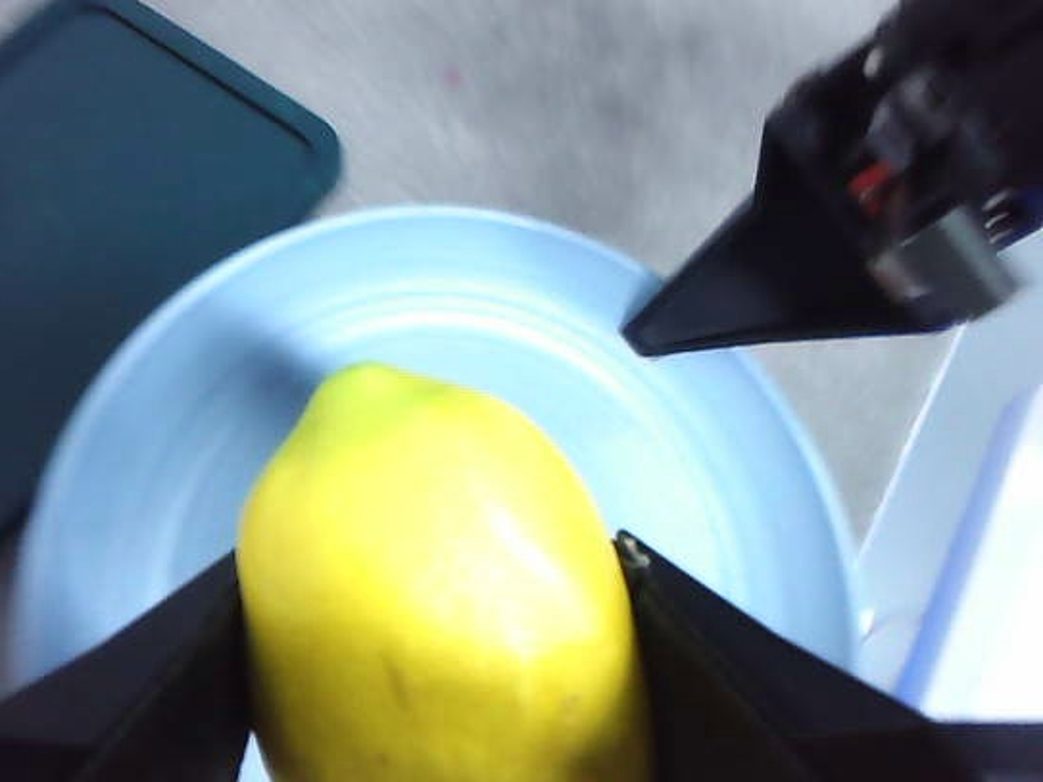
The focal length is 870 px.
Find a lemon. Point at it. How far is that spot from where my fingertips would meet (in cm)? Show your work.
Where the fingertips would meet: at (442, 561), depth ≈ 13.3 cm
Lemon: at (436, 625), depth ≈ 9.3 cm
Ahead = object depth - fingertip depth = 9.3 - 13.3 = -4.0 cm
Right of the fingertips ≈ -0.1 cm
Down from the fingertips ≈ -0.1 cm
Total distance = √(ahead² + right² + down²) = √((-4.0)² + (-0.1)² + (-0.1)²) = 4.0 cm
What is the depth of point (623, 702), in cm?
10.1
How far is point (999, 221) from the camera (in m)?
0.186
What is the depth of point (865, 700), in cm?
8.3
